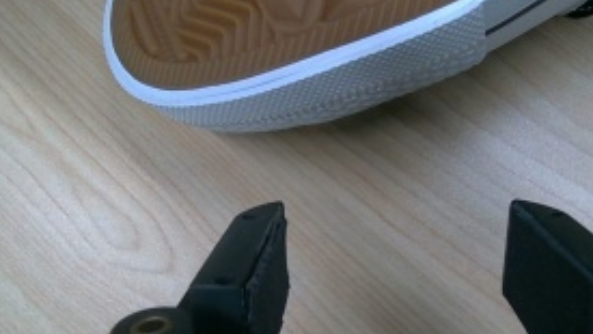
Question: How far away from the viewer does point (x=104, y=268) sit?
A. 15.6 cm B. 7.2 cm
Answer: A. 15.6 cm

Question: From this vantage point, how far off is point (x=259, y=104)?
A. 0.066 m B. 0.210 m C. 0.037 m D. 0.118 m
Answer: D. 0.118 m

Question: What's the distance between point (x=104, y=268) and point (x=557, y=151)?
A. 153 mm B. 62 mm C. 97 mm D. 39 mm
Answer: A. 153 mm

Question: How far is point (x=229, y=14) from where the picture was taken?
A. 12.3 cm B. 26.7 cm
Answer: A. 12.3 cm

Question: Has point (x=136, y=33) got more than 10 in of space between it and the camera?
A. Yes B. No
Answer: B. No

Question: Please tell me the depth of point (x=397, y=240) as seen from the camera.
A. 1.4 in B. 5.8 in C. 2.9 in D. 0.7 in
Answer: B. 5.8 in

